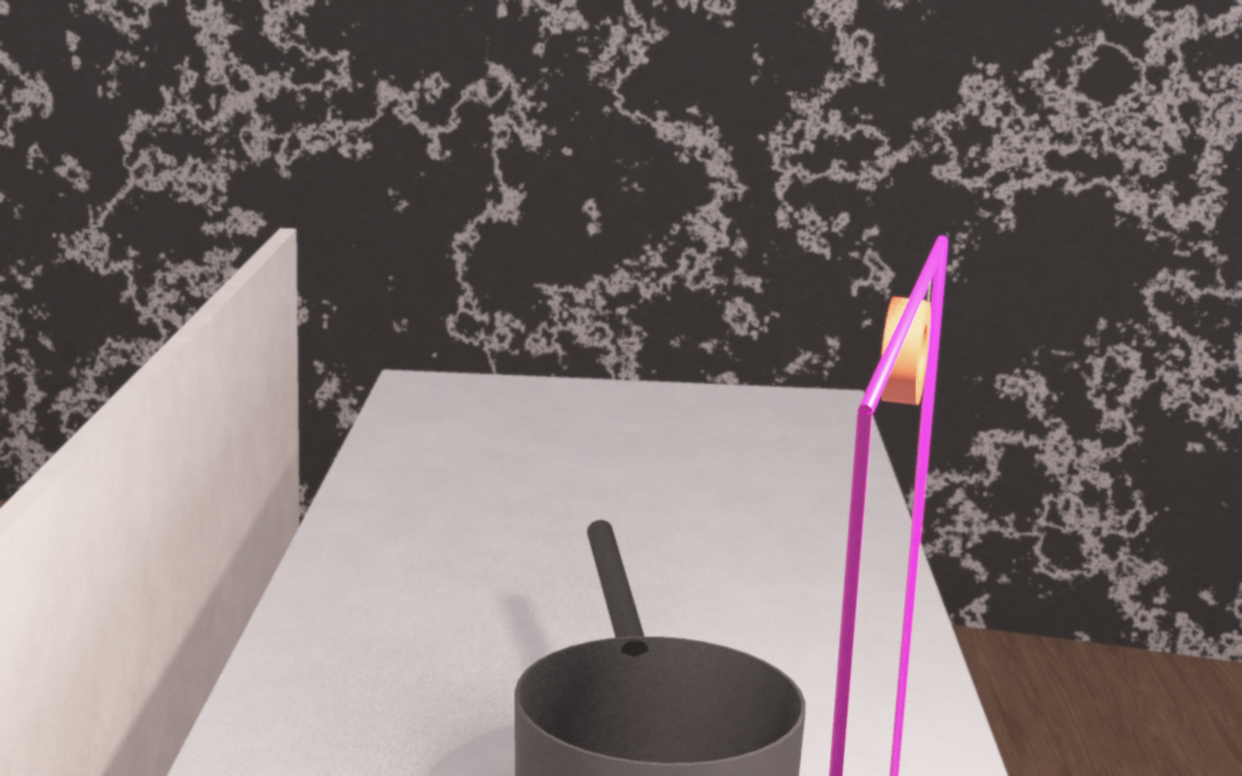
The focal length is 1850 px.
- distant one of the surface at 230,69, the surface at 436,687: the surface at 230,69
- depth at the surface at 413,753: 4.6 feet
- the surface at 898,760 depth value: 3.8 feet
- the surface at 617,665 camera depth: 4.5 feet
